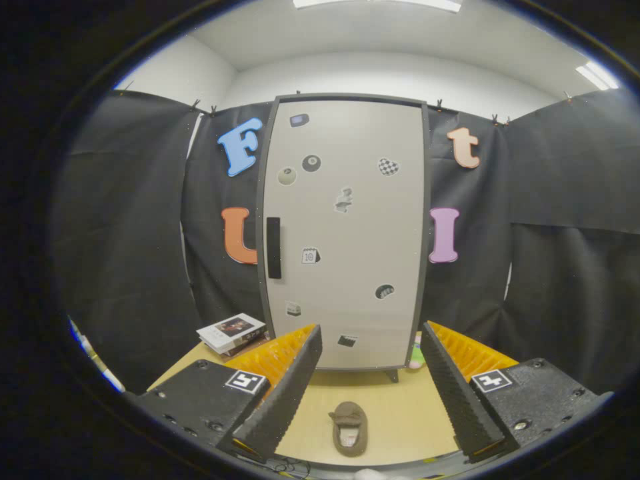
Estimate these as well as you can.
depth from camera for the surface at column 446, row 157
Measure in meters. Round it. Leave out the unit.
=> 0.96
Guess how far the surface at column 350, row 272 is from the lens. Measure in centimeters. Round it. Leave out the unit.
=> 49
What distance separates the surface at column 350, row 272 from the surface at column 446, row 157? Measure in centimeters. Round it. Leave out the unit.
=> 99
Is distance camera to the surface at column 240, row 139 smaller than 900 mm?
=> No
